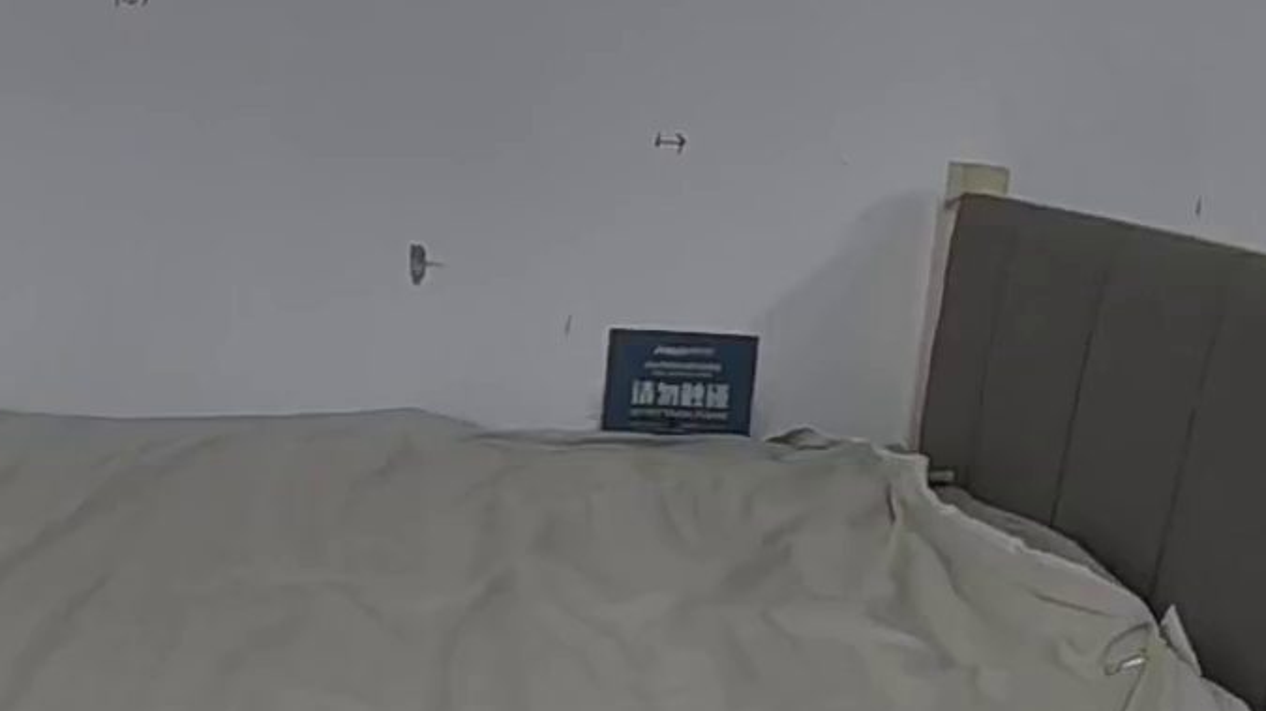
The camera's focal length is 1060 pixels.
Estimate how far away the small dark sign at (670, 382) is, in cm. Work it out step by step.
True span ≈ 17.4 cm
Opposite edges: (606, 379), (752, 386)
Apparent span = sqrt((752 - 606)^2 + (386 - 379)^2) = 146 px
Distance from the camera = focal length * true span / apparent span = 1060 * 17.4 / 146 = 126.3 cm
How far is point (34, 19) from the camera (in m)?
1.088
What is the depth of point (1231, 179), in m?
1.216
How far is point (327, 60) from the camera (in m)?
1.123
